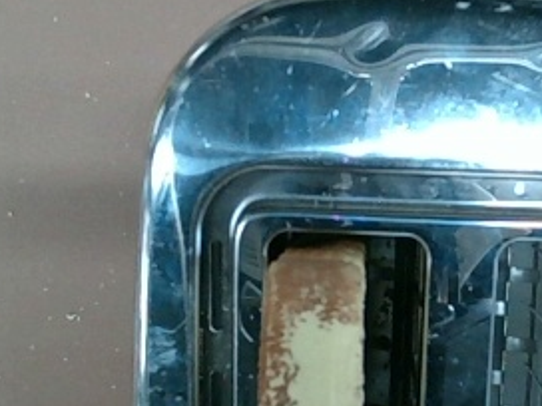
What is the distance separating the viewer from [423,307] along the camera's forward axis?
0.601ft

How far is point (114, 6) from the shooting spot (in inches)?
14.34

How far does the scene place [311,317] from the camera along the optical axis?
0.473ft

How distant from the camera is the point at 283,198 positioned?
17.5 centimetres

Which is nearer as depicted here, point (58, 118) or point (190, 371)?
point (190, 371)

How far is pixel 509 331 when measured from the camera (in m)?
0.299

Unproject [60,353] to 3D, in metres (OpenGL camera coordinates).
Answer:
(-0.100, -0.073, -0.380)

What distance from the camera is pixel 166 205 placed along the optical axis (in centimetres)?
17.9

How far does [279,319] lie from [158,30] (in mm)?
244

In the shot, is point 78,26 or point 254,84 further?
point 78,26

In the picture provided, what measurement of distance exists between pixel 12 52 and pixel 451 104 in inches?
10.38

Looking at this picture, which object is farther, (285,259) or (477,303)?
(477,303)

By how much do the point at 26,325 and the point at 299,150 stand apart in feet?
0.827

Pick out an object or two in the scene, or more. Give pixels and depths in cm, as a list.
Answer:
- toast (311,391): 14.0 cm

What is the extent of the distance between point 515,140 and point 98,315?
25.9cm

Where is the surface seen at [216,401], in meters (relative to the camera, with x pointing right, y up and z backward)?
(-0.013, -0.047, -0.183)

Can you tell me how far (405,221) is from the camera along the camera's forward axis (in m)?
0.173

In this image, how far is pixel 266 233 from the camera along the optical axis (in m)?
0.177
